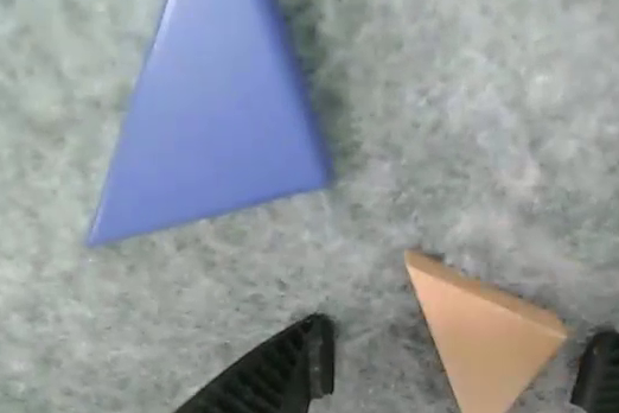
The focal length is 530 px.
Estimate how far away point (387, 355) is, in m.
0.119
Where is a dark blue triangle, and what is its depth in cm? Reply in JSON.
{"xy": [206, 113], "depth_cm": 8.7}
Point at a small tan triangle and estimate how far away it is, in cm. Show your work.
Position in the image: (485, 338)
Edge pixels: (437, 349), (545, 309)
Size in the image = √((545 - 437)² + (349 - 309)²) = 115 px
Physical size ≈ 2.3 cm
Distance from the camera = focal length × physical size / size in the image = 530 × 2.3 / 115 = 10.6 cm
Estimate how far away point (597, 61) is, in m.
0.090
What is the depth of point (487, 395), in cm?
10.9
